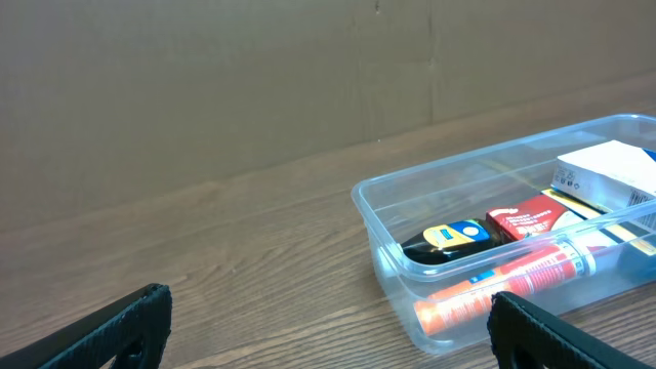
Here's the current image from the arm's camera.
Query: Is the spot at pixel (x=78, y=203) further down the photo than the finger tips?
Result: No.
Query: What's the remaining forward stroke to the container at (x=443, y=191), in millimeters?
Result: 225 mm.
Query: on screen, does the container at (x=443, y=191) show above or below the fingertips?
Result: Above.
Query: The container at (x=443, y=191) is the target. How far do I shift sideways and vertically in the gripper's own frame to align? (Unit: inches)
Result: Right 4.5 in and down 3.1 in.
